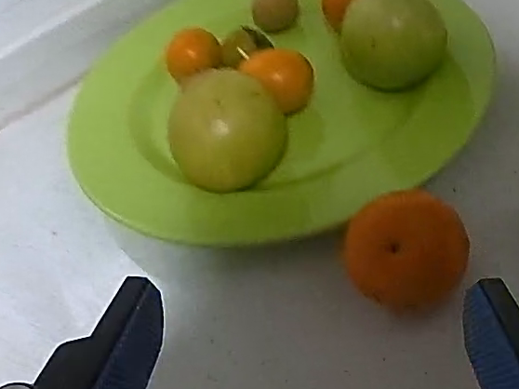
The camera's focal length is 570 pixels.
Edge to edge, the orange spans 4.1 cm.
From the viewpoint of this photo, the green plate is 23.8 cm away.
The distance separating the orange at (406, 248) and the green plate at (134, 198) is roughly 12.3 cm.
